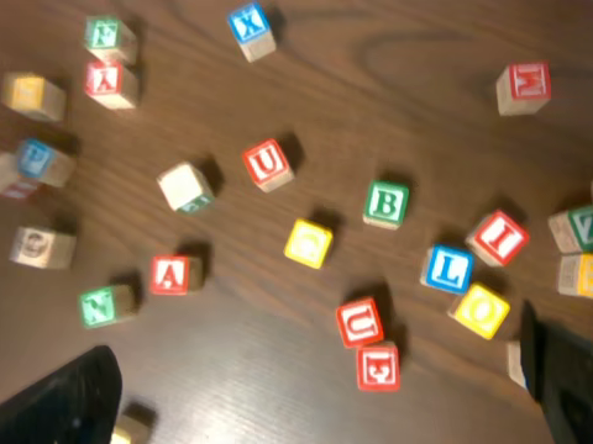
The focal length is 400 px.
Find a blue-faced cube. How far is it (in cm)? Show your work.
Position in the image: (446, 271)
Edges: (424, 263), (469, 274)
Size in the image = sqrt((469 - 424)^2 + (274 - 263)^2) = 46 px
Real size ≈ 3.3 cm
Depth = focal length * real size / size in the image = 400 * 3.3 / 46 = 28.7 cm
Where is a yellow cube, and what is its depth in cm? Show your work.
Position in the image: (307, 246)
Edges: (301, 262), (316, 225)
Size in the image = sqrt((316 - 301)^2 + (262 - 225)^2) = 40 px
Real size ≈ 3.1 cm
Depth = focal length * real size / size in the image = 400 * 3.1 / 40 = 31.0 cm
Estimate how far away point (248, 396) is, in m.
0.334
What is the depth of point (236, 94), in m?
0.366
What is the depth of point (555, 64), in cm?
33.9
